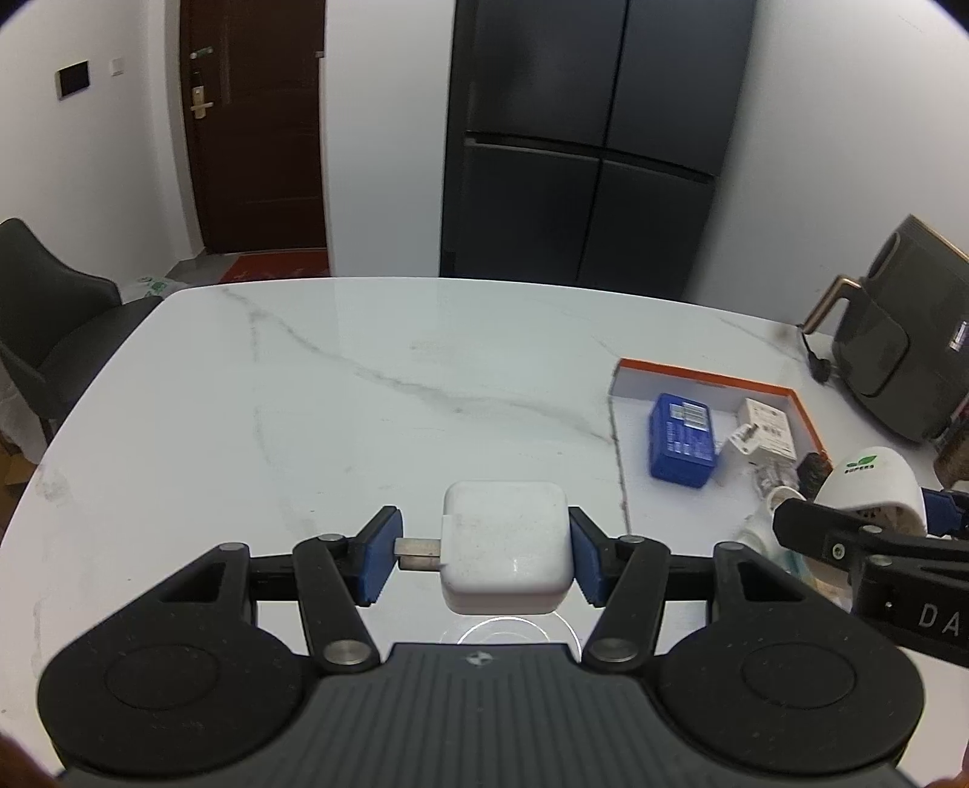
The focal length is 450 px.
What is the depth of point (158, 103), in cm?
134.7
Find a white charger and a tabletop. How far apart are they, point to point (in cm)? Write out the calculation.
White charger: at (506, 548), depth ≈ 12.7 cm
Tabletop: at (303, 394), depth ≈ 43.6 cm
Gap across the image ≈ 19.7 cm
Depth gap = 43.6 − 12.7 = 30.9 cm
Straight-line distance = √(gap across the image² + depth gap²) = √(19.7² + 30.9²) = 36.6 cm
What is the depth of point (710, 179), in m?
1.184
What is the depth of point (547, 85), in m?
1.006
